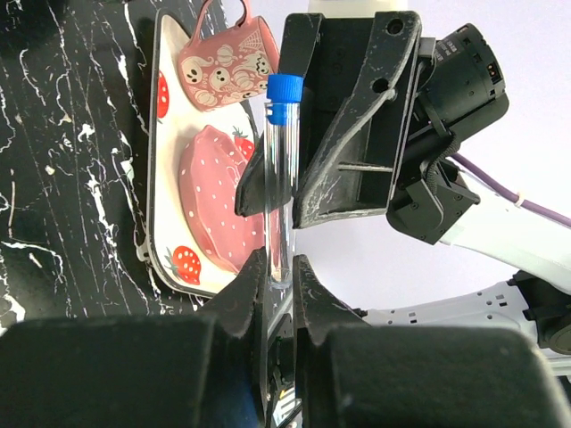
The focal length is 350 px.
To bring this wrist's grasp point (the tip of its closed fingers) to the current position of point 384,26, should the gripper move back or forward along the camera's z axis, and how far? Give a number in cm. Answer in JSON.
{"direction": "forward", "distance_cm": 2.0}

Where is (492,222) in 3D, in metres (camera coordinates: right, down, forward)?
(0.187, 0.005, 0.315)

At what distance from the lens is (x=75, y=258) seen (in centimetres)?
24.3

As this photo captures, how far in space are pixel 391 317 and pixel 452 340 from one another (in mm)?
475

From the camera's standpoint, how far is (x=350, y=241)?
2.594 ft

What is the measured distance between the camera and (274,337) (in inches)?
20.80

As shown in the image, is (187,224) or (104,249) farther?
(187,224)

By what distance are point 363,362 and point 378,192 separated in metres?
0.160

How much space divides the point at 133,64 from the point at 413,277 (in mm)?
681

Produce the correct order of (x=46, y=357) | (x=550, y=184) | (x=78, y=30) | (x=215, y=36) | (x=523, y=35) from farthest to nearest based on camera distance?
1. (x=550, y=184)
2. (x=523, y=35)
3. (x=215, y=36)
4. (x=78, y=30)
5. (x=46, y=357)

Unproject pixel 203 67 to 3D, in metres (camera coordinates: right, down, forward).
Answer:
(-0.102, -0.185, 0.425)

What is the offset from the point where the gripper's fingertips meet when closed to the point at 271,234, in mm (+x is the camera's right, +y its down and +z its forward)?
(-4, -13, -8)

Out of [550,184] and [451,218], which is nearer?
[451,218]

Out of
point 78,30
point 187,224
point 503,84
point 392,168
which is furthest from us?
point 187,224

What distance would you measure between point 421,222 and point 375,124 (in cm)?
13.4

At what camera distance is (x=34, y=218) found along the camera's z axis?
221mm

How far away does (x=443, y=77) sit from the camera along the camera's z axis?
0.776ft

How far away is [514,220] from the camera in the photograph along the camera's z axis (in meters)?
0.319

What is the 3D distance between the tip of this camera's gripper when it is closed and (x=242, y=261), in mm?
327

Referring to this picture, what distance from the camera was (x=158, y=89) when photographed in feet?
1.260

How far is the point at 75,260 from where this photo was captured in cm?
24.3

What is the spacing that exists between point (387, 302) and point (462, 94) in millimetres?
645

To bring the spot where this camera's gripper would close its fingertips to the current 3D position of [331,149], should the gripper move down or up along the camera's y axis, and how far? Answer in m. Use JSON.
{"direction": "up", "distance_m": 0.048}

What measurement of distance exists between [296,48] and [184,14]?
0.412m

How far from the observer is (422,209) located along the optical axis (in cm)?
28.2

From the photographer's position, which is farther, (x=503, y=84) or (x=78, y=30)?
(x=78, y=30)

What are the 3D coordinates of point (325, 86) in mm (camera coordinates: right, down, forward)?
(21, -73, 194)
